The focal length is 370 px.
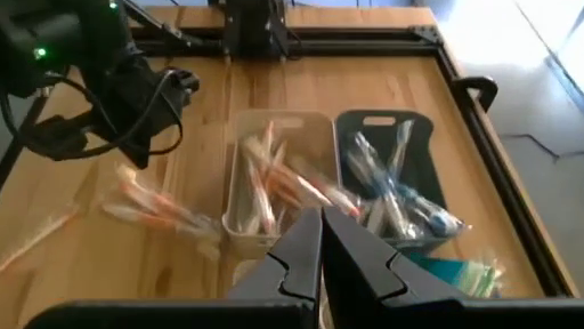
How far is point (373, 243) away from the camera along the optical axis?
80 mm

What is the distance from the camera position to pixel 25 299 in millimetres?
426

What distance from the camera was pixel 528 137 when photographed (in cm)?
178.7

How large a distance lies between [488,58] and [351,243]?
249.0cm

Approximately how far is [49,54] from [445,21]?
260.6cm

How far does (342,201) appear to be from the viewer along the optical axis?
0.420 metres

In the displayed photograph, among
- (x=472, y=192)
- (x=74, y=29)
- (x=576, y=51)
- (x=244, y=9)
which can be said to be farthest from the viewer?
(x=576, y=51)

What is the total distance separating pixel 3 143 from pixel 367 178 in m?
0.559

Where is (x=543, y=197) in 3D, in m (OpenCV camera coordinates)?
(1.069, 0.138, 1.564)

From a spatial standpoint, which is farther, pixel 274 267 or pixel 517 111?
pixel 517 111

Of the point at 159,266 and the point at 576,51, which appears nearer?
the point at 159,266

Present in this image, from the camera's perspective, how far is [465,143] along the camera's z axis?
60.6cm

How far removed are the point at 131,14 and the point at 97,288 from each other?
0.460m

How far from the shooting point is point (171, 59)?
0.710m

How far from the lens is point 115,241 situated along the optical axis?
0.475 m

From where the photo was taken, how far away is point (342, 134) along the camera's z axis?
21.44 inches

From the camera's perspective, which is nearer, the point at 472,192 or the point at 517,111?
the point at 472,192

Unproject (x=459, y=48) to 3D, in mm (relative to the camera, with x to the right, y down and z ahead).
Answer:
(1023, -709, 2237)

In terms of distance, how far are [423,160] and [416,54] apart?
325mm

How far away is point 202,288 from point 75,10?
0.319 m

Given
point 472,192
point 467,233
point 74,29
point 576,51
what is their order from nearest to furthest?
point 74,29 < point 467,233 < point 472,192 < point 576,51

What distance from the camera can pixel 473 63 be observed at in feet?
7.039

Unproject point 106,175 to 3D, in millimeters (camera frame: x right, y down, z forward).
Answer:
(-272, 16, 538)
